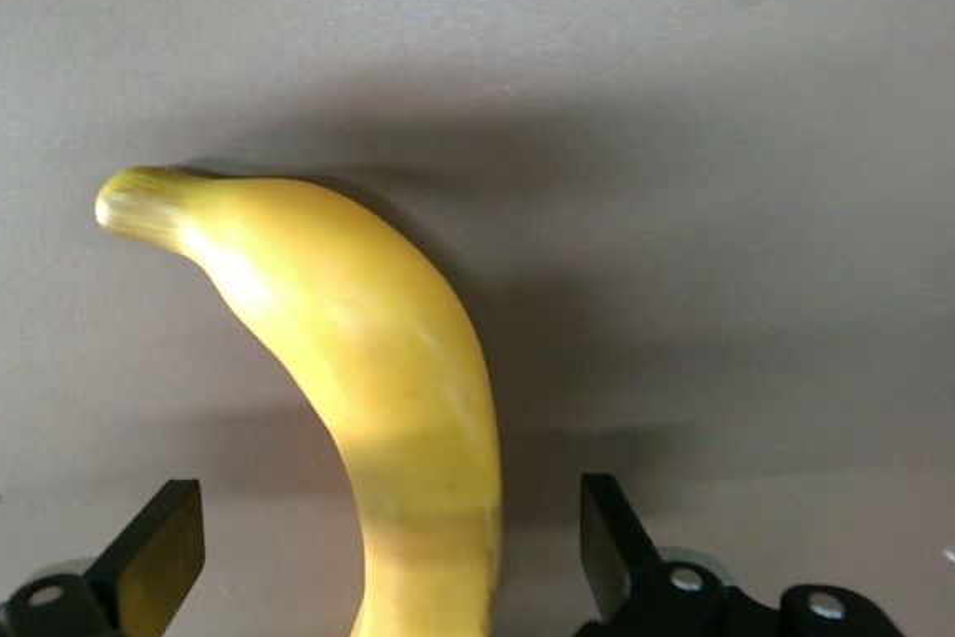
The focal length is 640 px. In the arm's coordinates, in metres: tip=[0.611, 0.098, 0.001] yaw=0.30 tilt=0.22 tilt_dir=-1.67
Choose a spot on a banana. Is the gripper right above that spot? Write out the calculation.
Banana: pixel (336, 292)
Going straight down, the gripper lands at: (395, 491)
Offset right in the image ≈ -0.007 m
Offset up in the image ≈ 0.062 m
Image right, in the arm's axes = (cos(yaw), sin(yaw)) = (cos(0.30), sin(0.30)) = (0.955, 0.296)
Image up, in the arm's axes = (-sin(yaw), cos(yaw)) = (-0.296, 0.955)
Move = offset right × image right + offset up × image up = -0.007 × (0.955, 0.296) + 0.062 × (-0.296, 0.955) = (-0.025, 0.057) m
New position = tip + move = (0.611, 0.098) + (-0.025, 0.057) = (0.586, 0.155) m
Distance to move = √((-0.025)² + 0.057²) = 0.062 m
Lined up (within 0.02 m)? 0.062 ≥ 0.02, so no
